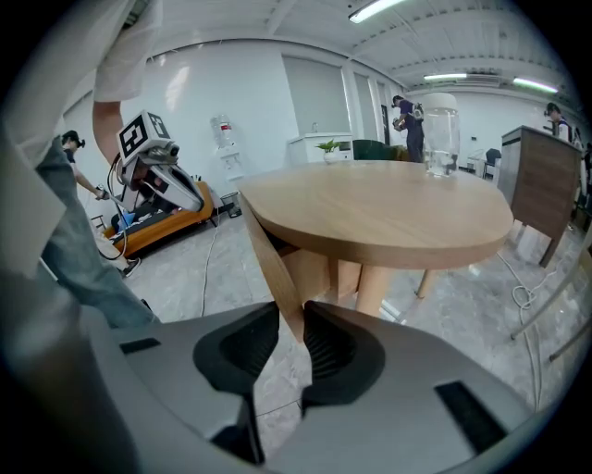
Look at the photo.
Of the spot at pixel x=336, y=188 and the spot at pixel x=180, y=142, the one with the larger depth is the spot at pixel x=180, y=142.
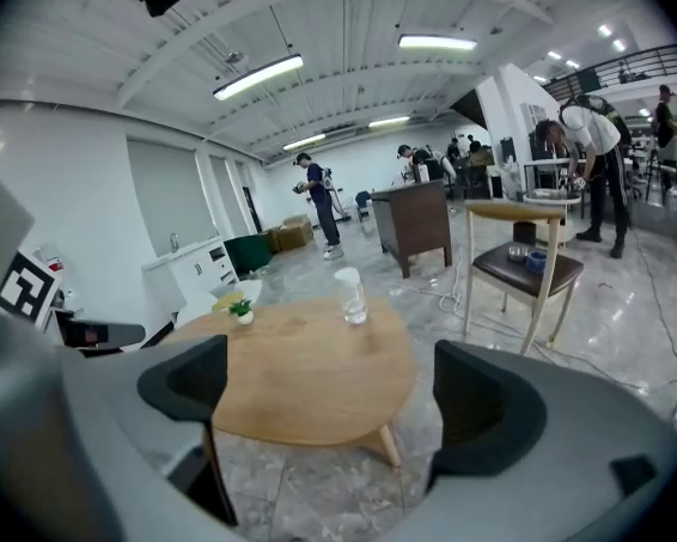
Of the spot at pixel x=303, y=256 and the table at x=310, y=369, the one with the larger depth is the spot at pixel x=303, y=256.
